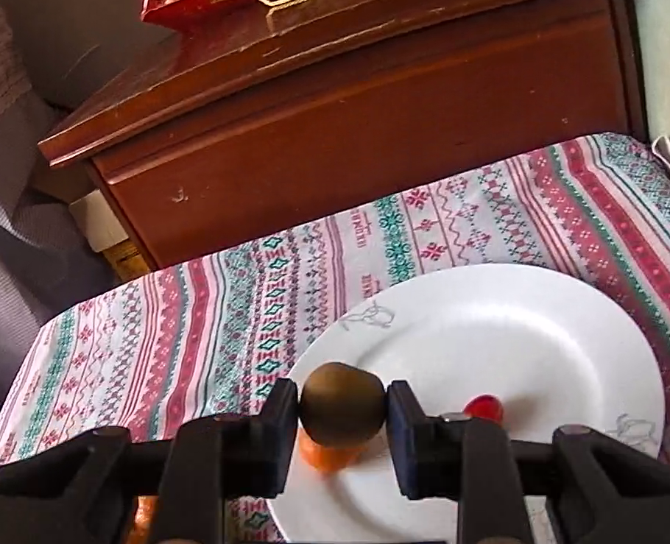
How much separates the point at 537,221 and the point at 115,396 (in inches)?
13.05

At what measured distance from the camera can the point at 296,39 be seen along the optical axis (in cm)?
34.4

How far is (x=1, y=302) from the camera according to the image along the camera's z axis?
57.6 centimetres

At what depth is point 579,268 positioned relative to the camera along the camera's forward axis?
0.31 meters

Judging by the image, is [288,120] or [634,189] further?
[288,120]

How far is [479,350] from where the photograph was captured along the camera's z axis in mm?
292

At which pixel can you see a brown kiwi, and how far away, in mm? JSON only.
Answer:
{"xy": [344, 404], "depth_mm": 138}

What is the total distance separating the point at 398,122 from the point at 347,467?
24.9 centimetres

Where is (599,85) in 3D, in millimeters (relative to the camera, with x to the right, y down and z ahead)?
(200, -141, 364)

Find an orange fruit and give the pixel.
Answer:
(328, 456)

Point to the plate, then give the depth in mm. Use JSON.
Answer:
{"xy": [531, 351], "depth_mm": 277}

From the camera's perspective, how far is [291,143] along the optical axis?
1.338ft

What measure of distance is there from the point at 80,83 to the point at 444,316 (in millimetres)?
748

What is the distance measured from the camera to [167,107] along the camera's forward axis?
37.8 centimetres

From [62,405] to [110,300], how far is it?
4.17 inches

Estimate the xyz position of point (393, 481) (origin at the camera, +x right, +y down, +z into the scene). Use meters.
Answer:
(0.028, 0.101, 0.250)

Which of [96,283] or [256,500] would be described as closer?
[256,500]

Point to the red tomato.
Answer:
(487, 408)

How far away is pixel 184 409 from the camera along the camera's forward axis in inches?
13.49

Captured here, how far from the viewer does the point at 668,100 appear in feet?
1.09

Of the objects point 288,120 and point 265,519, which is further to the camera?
point 288,120
